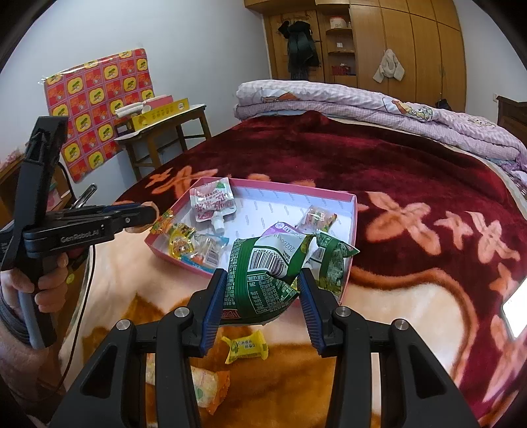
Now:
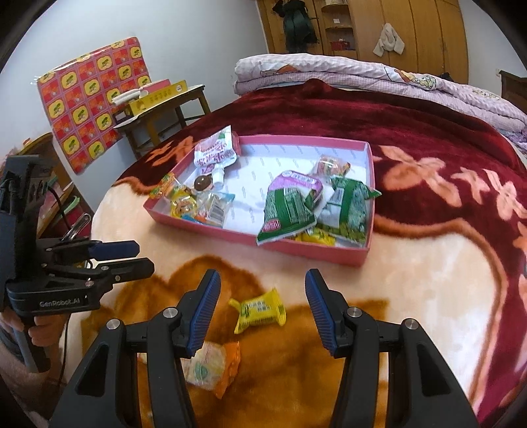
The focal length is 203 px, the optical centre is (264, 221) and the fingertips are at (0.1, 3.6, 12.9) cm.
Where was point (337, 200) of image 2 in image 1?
[318, 257]
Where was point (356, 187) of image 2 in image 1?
[337, 247]
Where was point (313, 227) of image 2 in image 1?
[296, 278]
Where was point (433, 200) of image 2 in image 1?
[412, 250]
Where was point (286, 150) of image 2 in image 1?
[278, 196]
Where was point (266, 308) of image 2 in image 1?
[252, 345]
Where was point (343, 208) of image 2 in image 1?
[323, 265]
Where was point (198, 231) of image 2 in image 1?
[195, 271]
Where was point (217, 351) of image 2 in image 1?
[210, 377]
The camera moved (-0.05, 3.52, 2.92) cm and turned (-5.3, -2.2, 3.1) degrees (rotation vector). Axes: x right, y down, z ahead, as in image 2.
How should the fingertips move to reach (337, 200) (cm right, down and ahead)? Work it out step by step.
Match in image 1: (318, 257)
Lens distortion: too large to triangulate
Depth ~ 17.8 cm
Right of the camera ~ 6.7 cm
Down from the camera ~ -2.0 cm
From the fingertips = (right, down, depth) - fingertips = (6.7, -2.0, 17.8) - (0.1, 3.6, 12.9) = (6.6, -5.6, 4.9) cm
Would closing now pinch that exact spot? no
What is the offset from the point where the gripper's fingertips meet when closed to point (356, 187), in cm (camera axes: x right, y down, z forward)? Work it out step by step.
Match in image 1: (337, 247)
Lens distortion: too large to triangulate
Depth ~ 17.0 cm
Right of the camera ~ 8.5 cm
Down from the camera ~ -3.1 cm
From the fingertips = (right, down, depth) - fingertips = (8.5, -3.1, 17.0) - (0.1, 3.6, 12.9) = (8.4, -6.7, 4.1) cm
Would closing now pinch that exact spot? no
